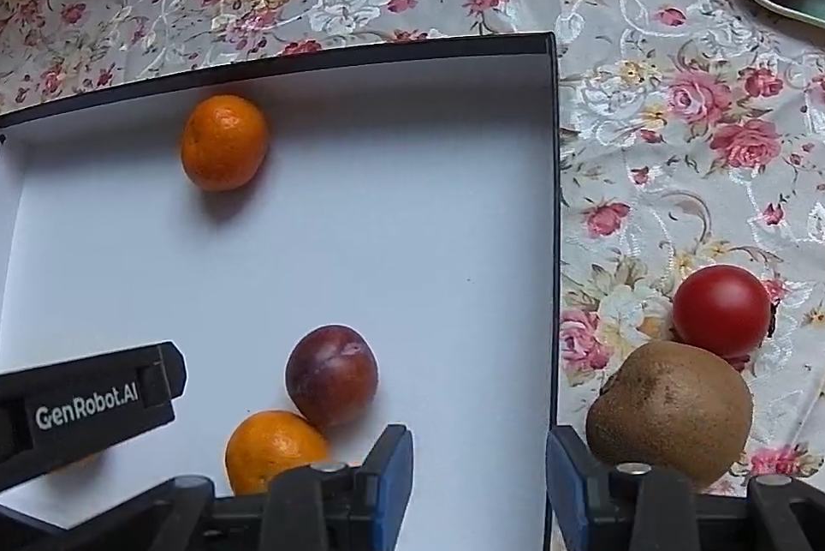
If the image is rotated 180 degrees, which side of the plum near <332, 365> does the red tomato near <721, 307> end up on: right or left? left
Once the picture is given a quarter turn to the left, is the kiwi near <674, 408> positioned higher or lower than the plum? higher
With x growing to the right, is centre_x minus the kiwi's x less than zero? yes
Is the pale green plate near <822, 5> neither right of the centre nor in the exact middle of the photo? no
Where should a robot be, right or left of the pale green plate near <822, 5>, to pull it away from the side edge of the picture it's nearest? left
